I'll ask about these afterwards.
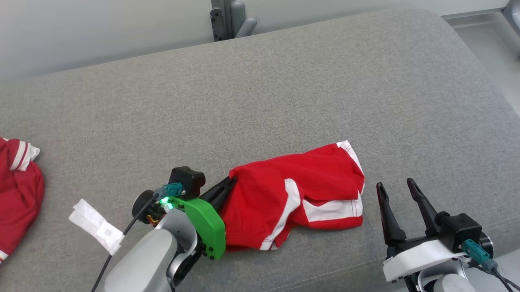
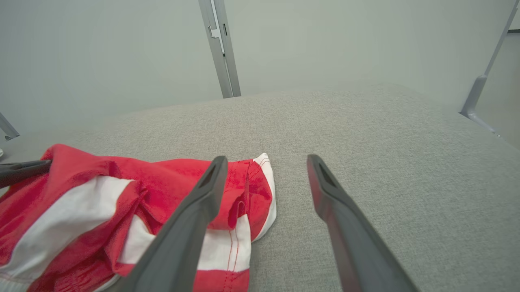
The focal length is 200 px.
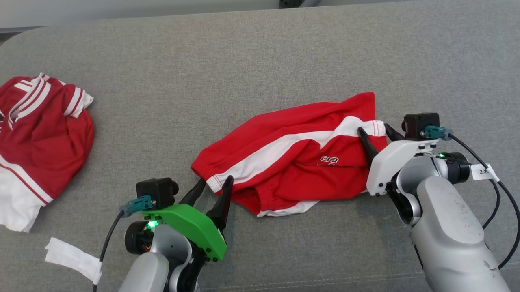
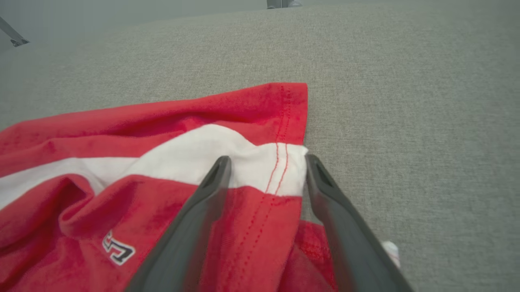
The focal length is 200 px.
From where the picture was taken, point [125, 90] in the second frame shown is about 72.6 centimetres away.
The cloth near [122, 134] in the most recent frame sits 16.2 centimetres from the camera.
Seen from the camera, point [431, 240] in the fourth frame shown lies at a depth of 10.9 centimetres.
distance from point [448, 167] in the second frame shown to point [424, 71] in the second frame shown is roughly 72.1 centimetres
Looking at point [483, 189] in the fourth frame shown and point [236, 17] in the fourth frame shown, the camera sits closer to point [483, 189] in the fourth frame shown.
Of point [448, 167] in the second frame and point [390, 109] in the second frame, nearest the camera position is point [448, 167] in the second frame.
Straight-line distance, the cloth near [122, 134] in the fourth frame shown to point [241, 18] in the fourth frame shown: 20.0 centimetres.
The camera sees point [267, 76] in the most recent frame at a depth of 18.7 centimetres.
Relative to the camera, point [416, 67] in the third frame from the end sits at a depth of 73.3 centimetres.
